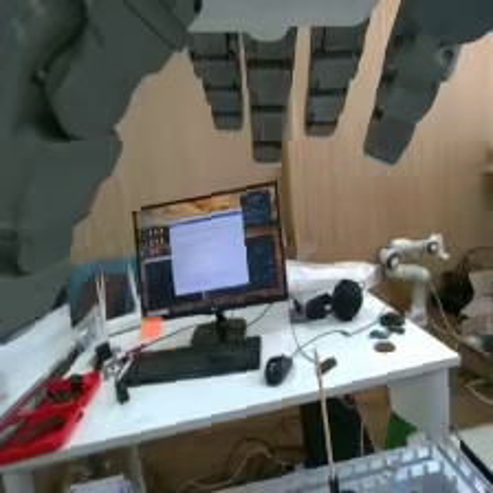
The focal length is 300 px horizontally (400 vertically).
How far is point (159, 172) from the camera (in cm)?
252.5
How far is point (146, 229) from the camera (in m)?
1.080
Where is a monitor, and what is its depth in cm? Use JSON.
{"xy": [216, 254], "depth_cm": 106.0}
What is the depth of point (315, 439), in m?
1.209
